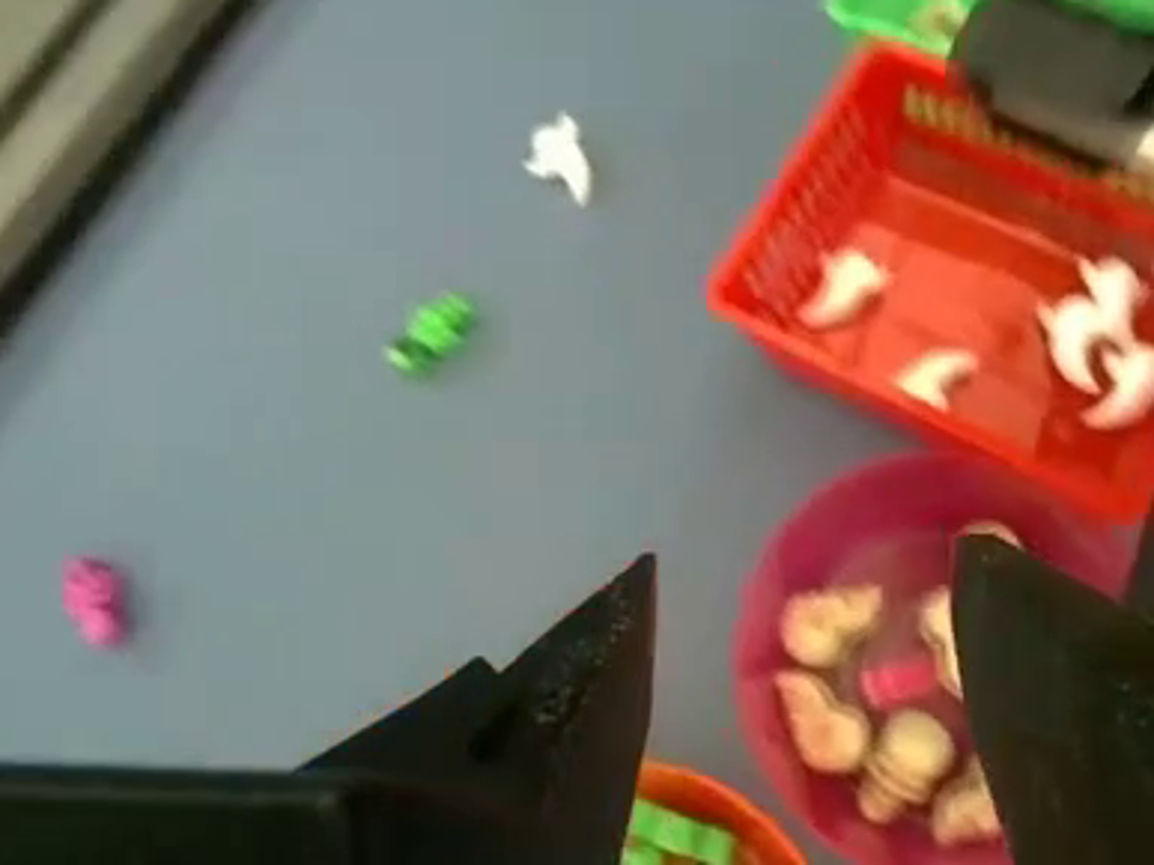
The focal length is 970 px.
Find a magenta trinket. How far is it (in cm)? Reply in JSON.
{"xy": [93, 601], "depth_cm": 34.3}
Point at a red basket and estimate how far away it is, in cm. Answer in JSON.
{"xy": [982, 317], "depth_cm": 34.7}
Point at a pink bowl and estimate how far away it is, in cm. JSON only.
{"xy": [916, 651], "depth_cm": 30.6}
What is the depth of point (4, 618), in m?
0.361
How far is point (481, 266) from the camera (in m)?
0.384
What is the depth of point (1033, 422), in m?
0.331
